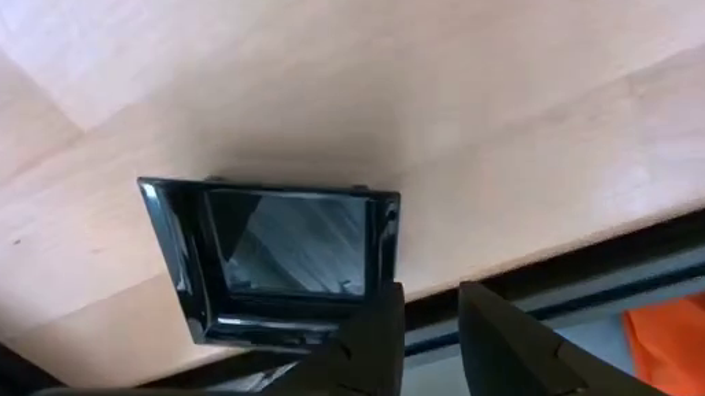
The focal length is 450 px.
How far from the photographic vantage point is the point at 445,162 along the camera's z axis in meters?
0.118

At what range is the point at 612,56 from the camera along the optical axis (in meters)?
0.099

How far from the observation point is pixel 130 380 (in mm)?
196

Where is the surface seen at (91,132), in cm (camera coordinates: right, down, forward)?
(-7.1, -1.8, 12.6)

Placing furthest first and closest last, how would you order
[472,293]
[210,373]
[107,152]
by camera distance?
[210,373], [107,152], [472,293]

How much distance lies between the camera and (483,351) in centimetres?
8.2

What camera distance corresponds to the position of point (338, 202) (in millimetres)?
121

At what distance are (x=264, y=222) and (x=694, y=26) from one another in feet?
0.374

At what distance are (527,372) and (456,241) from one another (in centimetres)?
7.1

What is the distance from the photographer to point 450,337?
15.4 cm

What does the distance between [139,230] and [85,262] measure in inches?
1.10

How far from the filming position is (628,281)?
129 millimetres

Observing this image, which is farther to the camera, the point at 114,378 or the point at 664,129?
the point at 114,378

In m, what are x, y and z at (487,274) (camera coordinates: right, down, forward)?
(0.043, 0.025, 0.140)

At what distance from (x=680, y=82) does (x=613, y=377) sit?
0.256 feet

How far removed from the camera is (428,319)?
0.150 m

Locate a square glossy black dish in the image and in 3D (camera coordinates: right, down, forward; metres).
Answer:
(276,251), at (-0.022, 0.016, 0.132)

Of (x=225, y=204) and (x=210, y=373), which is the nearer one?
(x=225, y=204)
